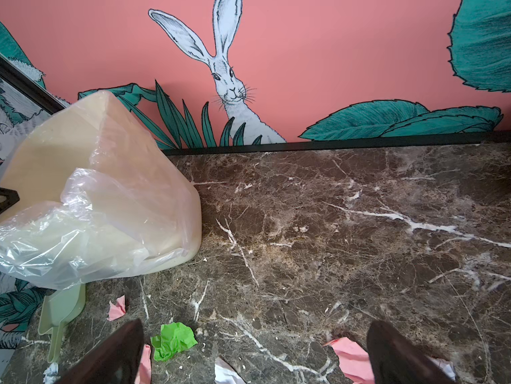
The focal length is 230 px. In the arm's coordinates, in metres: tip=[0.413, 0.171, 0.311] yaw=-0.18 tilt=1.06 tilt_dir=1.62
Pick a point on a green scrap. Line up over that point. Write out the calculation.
Green scrap: at (174, 341)
Spot straight below the gripper: (326, 346)
Error right in the picture ≈ -0.259 m
Error up in the picture ≈ 0.011 m
Picture right, in the arm's axes = (cos(yaw), sin(yaw)) = (cos(-0.18), sin(-0.18)) = (0.984, -0.179)
Picture up, in the arm's axes = (-sin(yaw), cos(yaw)) = (0.179, 0.984)
Move = error right · picture right + error up · picture up = -0.259 · (0.984, -0.179) + 0.011 · (0.179, 0.984) = (-0.253, 0.057) m
Goal = tip + move = (0.413, 0.171) + (-0.253, 0.057) = (0.160, 0.228) m
Length of the move = √((-0.253)² + 0.057²) = 0.259 m
Lined up before moving (within 0.02 m)? 0.259 ≥ 0.02, so no
